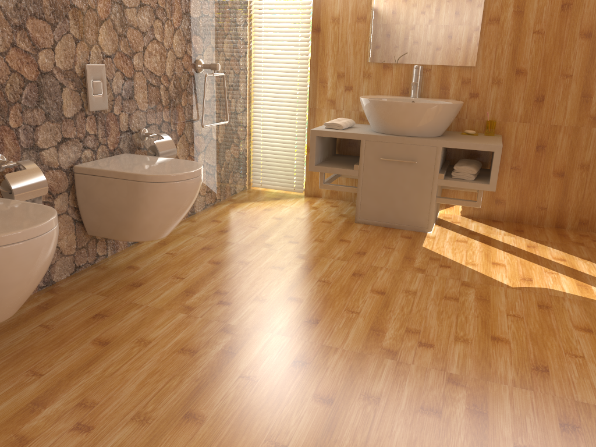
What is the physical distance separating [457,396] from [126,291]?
1414 millimetres

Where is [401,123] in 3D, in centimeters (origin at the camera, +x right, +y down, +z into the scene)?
(62, -59, 306)

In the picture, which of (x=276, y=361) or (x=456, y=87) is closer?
(x=276, y=361)

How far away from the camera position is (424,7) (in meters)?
3.28

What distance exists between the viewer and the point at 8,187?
185cm

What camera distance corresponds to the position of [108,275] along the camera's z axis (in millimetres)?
2396

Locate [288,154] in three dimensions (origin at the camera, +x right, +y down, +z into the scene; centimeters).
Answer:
(-7, -52, 388)

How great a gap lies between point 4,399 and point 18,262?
0.43m

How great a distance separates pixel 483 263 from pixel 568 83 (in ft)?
4.33

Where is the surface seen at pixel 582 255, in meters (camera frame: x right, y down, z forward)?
(1.59, 0.18, 2.89)

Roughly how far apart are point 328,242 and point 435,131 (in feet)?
3.07

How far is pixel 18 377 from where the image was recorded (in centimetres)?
163

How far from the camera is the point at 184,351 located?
181 cm

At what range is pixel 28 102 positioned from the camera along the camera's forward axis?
1994 mm

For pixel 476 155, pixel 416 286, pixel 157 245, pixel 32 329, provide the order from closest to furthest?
pixel 32 329
pixel 416 286
pixel 157 245
pixel 476 155

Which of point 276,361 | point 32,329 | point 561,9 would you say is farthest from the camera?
point 561,9

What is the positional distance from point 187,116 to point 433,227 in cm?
167

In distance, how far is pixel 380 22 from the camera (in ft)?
11.1

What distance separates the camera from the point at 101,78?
2332mm

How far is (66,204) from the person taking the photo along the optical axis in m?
2.25

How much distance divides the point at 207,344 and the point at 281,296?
1.59 feet

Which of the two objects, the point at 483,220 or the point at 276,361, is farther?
the point at 483,220

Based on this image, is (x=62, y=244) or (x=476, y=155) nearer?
(x=62, y=244)
